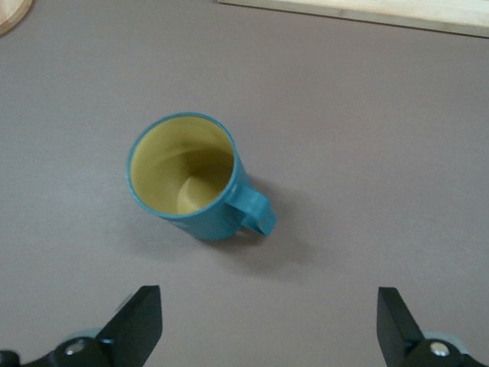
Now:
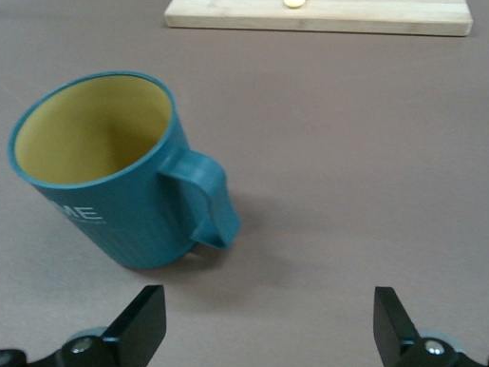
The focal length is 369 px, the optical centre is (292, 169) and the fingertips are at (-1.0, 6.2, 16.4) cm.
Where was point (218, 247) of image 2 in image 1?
[259, 233]
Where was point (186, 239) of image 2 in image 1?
[238, 225]
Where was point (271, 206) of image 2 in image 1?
[299, 198]
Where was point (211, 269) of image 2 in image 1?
[254, 245]
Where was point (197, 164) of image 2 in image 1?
[251, 197]
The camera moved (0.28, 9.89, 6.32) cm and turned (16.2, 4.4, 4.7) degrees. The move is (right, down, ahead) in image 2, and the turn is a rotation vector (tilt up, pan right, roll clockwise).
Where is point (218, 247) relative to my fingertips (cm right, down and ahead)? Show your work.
In image 1: (259, 233)
Lens distortion: small
With the camera's turn undone = (259, 233) rotated by (-16.2, -4.4, -4.7) degrees = (236, 355)
Parallax in y = 355 - 247 = 108 px
Pixels from centre = 355 - 169 = 186 px
Depth = (focal length * move down - pixels from centre * move ahead) / parallax = (369 * 9.89 - 186 * 6.32) / 108 = (3649.41 - 1175.52) / 108 = 2473.89 / 108 = 22.9 cm
Right of the camera = (x - centre x) * depth / focal length = (218 - 292) * 22.9 / 369 = -4.6 cm
Down from the camera = (y - centre y) * depth / focal length = (247 - 169) * 22.9 / 369 = 4.8 cm
From the fingertips = (right, down, depth) - fingertips = (-4.6, 4.8, 22.9) - (-1.0, 6.2, 16.4) = (-3.6, -1.4, 6.5) cm
Would the fingertips close on that exact spot? no
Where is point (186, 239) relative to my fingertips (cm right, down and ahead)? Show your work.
In image 1: (238, 225)
Lens distortion: small
With the camera's turn undone = (238, 225) rotated by (-16.2, -4.4, -4.7) degrees = (212, 348)
Parallax in y = 348 - 239 = 109 px
Pixels from centre = 348 - 169 = 179 px
Depth = (focal length * move down - pixels from centre * move ahead) / parallax = (369 * 9.89 - 179 * 6.32) / 109 = (3649.41 - 1131.28) / 109 = 2518.13 / 109 = 23.1 cm
Right of the camera = (x - centre x) * depth / focal length = (186 - 292) * 23.1 / 369 = -6.6 cm
Down from the camera = (y - centre y) * depth / focal length = (239 - 169) * 23.1 / 369 = 4.4 cm
From the fingertips = (right, down, depth) - fingertips = (-6.6, 4.4, 23.1) - (-1.0, 6.2, 16.4) = (-5.6, -1.8, 6.7) cm
Would the fingertips close on that exact spot? no
